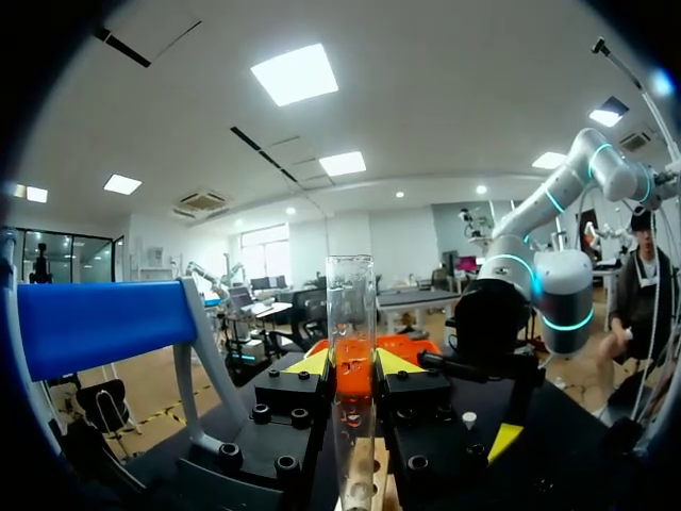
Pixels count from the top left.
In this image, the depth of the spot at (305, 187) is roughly 3.85 m.
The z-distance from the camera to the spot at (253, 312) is 1.85 m.
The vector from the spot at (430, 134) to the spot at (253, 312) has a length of 2.88 m.
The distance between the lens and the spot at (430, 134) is 2.43 m.
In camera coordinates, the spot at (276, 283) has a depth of 5.62 m.
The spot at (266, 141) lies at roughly 2.22 m from the camera.
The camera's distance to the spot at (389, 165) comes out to 3.31 m.
